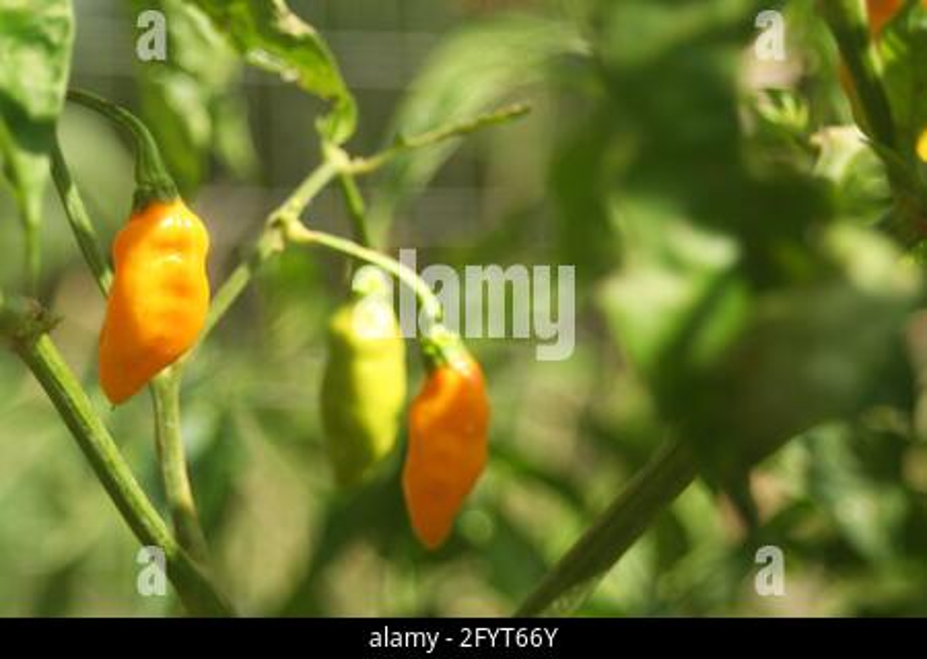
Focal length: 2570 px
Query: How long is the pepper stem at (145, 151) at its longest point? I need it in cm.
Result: 3.3 cm
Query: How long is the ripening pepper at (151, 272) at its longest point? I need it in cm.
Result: 5.6 cm
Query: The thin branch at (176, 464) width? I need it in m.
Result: 0.006 m
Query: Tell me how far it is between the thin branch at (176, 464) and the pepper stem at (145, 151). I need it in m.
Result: 0.071 m
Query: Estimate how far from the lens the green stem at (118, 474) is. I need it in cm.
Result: 55.6 cm
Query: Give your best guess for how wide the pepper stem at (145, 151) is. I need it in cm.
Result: 0.5 cm
